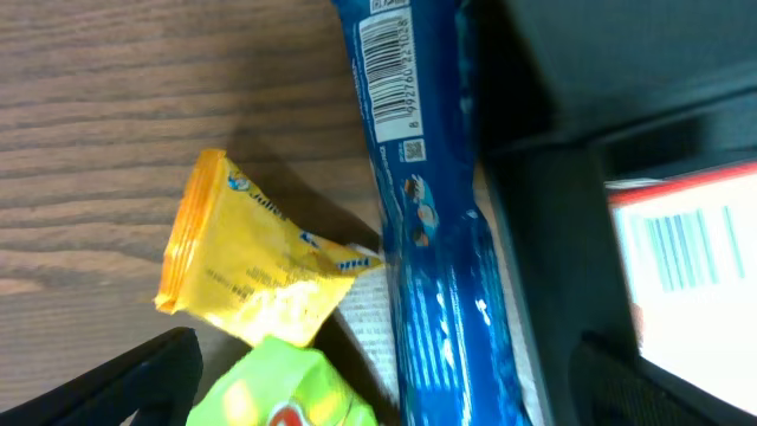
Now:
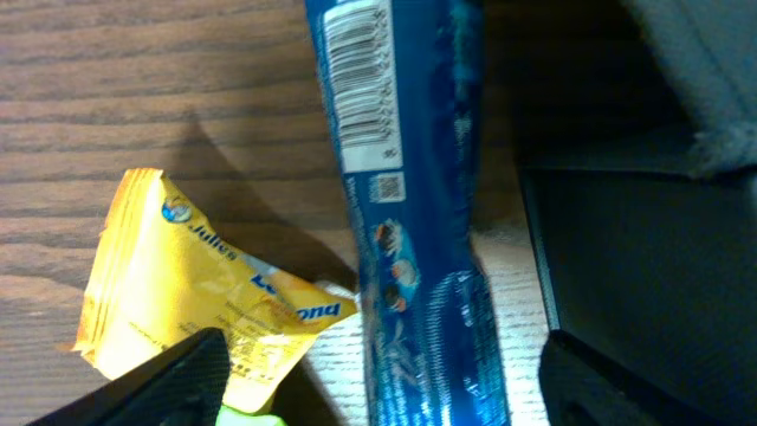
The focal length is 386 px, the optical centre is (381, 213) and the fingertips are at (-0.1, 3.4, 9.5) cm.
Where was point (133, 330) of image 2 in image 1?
[208, 277]
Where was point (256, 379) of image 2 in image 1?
[305, 316]
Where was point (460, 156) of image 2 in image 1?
[465, 126]
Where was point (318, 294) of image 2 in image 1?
[350, 251]
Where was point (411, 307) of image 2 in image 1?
[432, 243]
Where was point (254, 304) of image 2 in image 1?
[304, 255]
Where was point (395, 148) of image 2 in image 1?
[417, 121]
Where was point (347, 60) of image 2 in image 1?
[378, 57]
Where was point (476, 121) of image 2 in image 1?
[475, 100]
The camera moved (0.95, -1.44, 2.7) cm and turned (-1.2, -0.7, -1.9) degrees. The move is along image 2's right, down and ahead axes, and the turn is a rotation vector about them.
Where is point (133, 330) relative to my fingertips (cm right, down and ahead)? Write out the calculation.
Match in image 1: (208, 277)
Lens distortion: small
Corrected for the turn = (208, 277) rotated by (1.2, 0.7, 1.9) degrees = (212, 263)
Parallax in x = 212 − 133 = 79 px
Pixels from centre = 212 − 381 = -169 px
Depth = (focal length × move right − pixels from centre × move ahead) / parallax = (386 × 0.95 − (-169) × 2.7) / 79 = (366.7 − (-456.3)) / 79 = 823 / 79 = 10.4 cm
Right of the camera = (x − centre x) × depth / focal length = (133 − 381) × 10.4 / 386 = -6.7 cm
Down from the camera = (y − centre y) × depth / focal length = (330 − 213) × 10.4 / 386 = 3.2 cm
Offset = (right, down, depth) − fingertips = (-6.7, 3.2, 10.4) − (-0.1, 3.4, 9.5) = (-6.6, -0.2, 0.9) cm
Would closing now pinch that exact spot? no
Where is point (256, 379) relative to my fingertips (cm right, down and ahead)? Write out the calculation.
Match in image 1: (305, 316)
Lens distortion: small
Corrected for the turn = (305, 316) rotated by (1.2, 0.7, 1.9) degrees = (307, 305)
Parallax in y = 305 − 379 = -74 px
Pixels from centre = 305 − 213 = 92 px
Depth = (focal length × move down − pixels from centre × move ahead) / parallax = (386 × (-1.44) − 92 × 2.7) / (-74) = (-555.84 − 248.4) / (-74) = -804.24 / (-74) = 10.9 cm
Right of the camera = (x − centre x) × depth / focal length = (256 − 381) × 10.9 / 386 = -3.5 cm
Down from the camera = (y − centre y) × depth / focal length = (379 − 213) × 10.9 / 386 = 4.7 cm
Offset = (right, down, depth) − fingertips = (-3.5, 4.7, 10.9) − (-0.1, 3.4, 9.5) = (-3.4, 1.3, 1.4) cm
Would closing now pinch that exact spot? no
